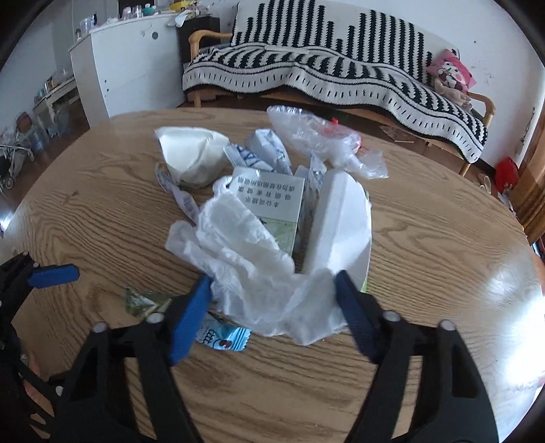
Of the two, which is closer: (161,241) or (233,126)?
(161,241)

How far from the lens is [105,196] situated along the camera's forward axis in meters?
0.208

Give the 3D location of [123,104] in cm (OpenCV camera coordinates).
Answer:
(-93.6, -74.4, 88.9)

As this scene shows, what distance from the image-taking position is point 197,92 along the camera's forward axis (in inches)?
36.17

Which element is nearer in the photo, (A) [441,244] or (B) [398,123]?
(A) [441,244]

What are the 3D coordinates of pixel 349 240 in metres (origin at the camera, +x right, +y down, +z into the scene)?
(0.053, 0.012, 0.139)

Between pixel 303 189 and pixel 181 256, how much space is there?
0.097m

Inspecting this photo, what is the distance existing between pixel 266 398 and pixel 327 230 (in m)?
0.123

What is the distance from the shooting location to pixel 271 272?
0.111 metres

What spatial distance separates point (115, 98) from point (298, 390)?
4.814 feet

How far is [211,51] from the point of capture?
2.635 ft

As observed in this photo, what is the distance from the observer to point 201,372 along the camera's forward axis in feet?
0.363

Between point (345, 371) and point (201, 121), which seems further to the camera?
point (201, 121)

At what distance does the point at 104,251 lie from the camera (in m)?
0.161

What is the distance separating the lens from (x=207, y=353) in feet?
0.393

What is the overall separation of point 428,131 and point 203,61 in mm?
1133

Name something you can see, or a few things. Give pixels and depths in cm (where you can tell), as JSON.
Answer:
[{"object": "white plastic bag", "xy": [252, 258], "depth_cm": 11.7}, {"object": "white cabinet", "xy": [129, 64]}, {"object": "white wall", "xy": [493, 41]}, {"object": "black-and-white striped blanket", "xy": [340, 68], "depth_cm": 68.7}, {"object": "pink plush toy", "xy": [451, 77]}, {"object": "wooden-armed sofa", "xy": [201, 37]}]

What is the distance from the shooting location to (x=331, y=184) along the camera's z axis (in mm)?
152
